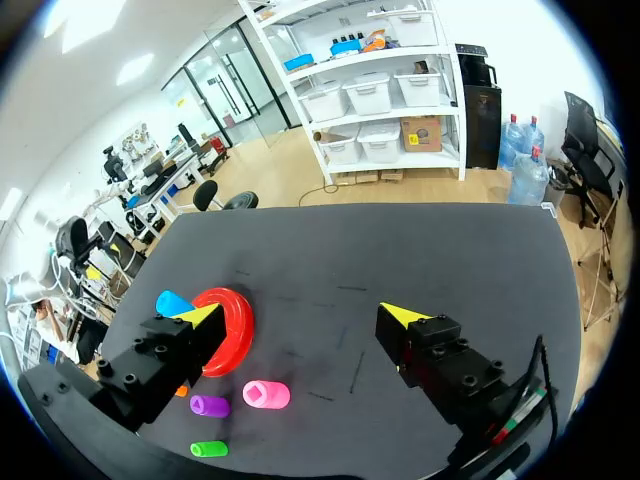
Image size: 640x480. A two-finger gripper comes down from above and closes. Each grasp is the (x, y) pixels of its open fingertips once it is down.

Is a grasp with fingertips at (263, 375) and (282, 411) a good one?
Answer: Yes

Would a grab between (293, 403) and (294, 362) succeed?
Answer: No

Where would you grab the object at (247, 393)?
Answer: [[268, 415], [270, 374]]

